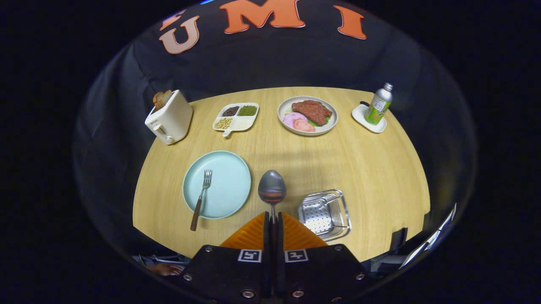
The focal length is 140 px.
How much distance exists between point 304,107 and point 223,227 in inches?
18.86

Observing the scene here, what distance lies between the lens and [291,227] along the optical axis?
0.105 metres

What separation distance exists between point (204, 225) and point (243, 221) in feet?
0.372

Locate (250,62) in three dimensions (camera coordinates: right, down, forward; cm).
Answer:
(-11.3, -52.8, 51.0)

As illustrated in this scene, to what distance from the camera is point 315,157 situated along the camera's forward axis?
0.367 meters

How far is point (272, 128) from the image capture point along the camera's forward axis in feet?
1.455

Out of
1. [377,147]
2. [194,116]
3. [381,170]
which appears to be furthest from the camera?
[194,116]

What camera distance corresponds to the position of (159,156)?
17.59 inches

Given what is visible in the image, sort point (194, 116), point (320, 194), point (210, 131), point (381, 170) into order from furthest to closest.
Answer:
1. point (194, 116)
2. point (210, 131)
3. point (381, 170)
4. point (320, 194)

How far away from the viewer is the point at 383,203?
0.268 metres

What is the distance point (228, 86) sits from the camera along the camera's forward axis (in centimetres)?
66.2

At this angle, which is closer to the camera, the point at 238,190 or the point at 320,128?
the point at 238,190

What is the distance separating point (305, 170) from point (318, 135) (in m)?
0.137

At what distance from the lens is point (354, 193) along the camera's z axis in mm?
300

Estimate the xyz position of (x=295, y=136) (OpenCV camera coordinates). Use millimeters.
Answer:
(65, -74, 414)

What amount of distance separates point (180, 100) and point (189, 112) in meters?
0.088

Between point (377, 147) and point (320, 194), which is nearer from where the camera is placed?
point (320, 194)

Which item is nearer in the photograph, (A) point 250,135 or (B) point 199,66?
(A) point 250,135

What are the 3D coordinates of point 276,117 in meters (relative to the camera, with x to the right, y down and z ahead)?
(0.009, -0.162, 0.472)

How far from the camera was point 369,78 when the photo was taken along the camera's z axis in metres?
0.496

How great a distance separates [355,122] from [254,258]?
51.4 centimetres

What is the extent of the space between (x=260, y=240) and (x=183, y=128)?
0.556 meters

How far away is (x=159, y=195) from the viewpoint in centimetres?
34.5
